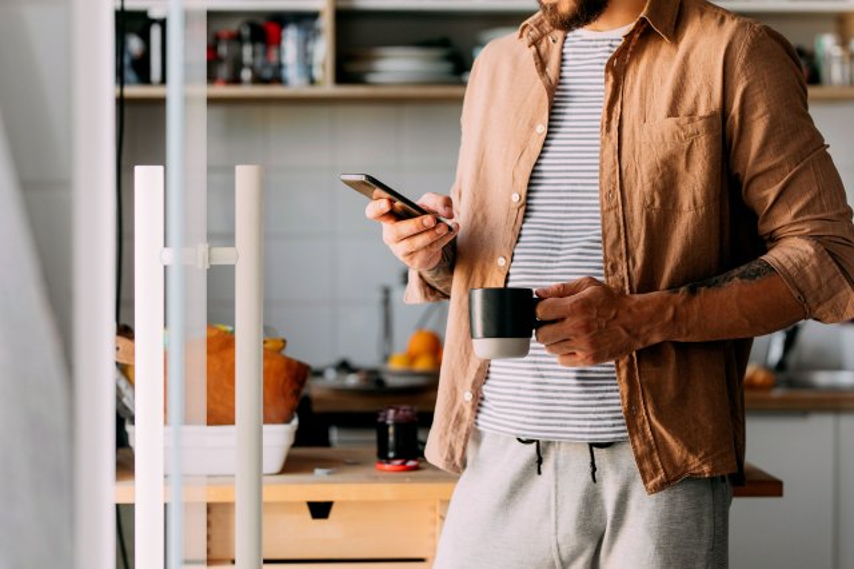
<question>How far off is the surface at (725, 417) from whoever took this picture?</question>
<answer>2.19 m</answer>
<question>Please report the distance between the lens and the smartphone at pixel (387, 193).</question>
<answer>2.11 m</answer>
<question>Please report the distance between the lens and the black ceramic mug at pixel (502, 321).</question>
<answer>2.09 m</answer>
<question>depth of the surface at (59, 242)</question>
<answer>1.41 m</answer>
<question>Is the surface at (599, 253) in excess of 3 m from the lens? Yes or no?</question>
<answer>No</answer>
<question>how far the black ceramic mug at pixel (502, 321) from the smartphone at pixel (387, 193)</question>
<answer>0.20 m</answer>
